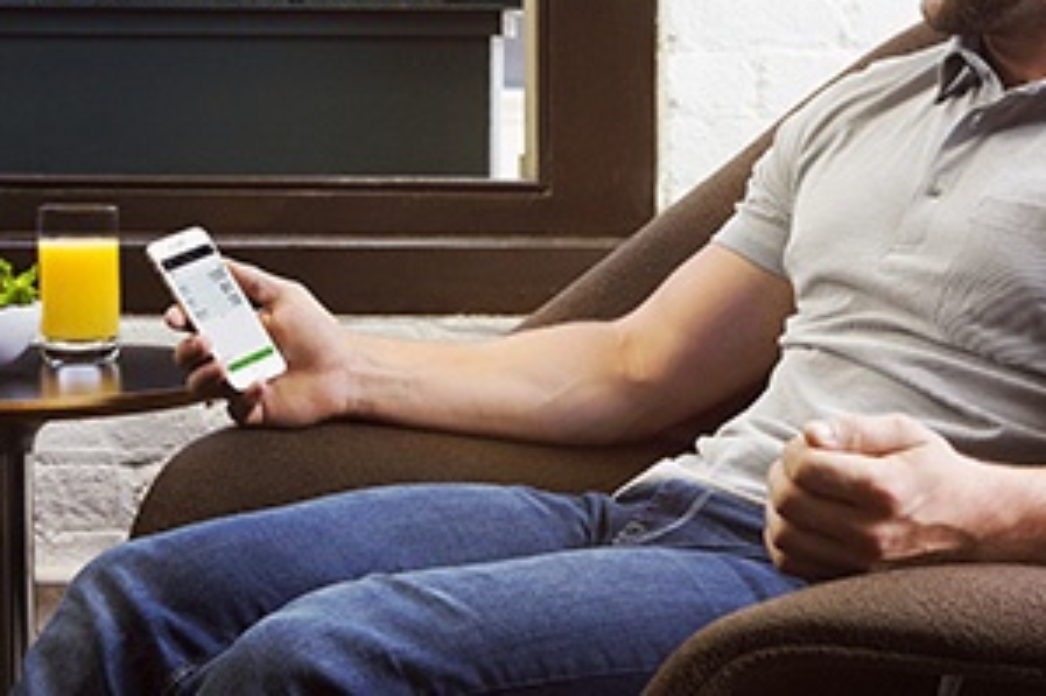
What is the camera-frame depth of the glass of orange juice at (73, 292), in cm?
201.8
